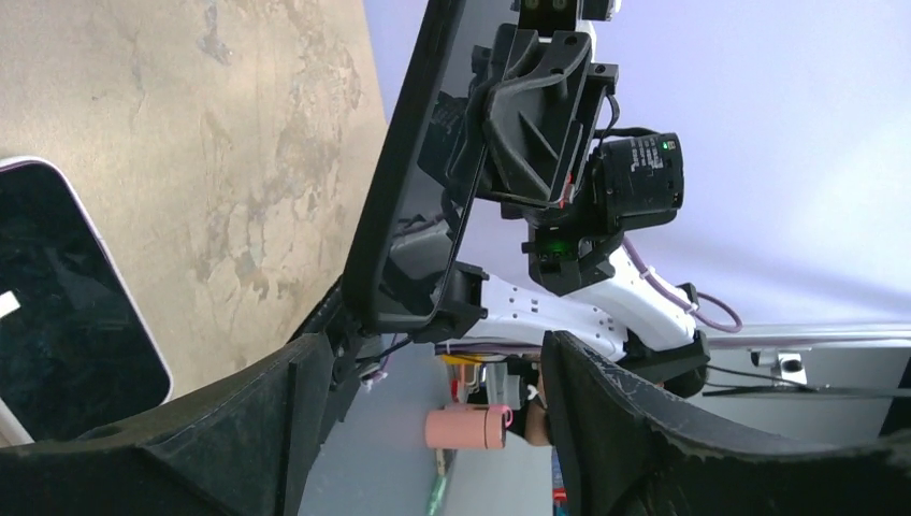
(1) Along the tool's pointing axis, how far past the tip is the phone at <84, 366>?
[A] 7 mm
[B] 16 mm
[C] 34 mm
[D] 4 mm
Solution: [C]
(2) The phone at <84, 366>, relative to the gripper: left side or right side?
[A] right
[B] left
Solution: [B]
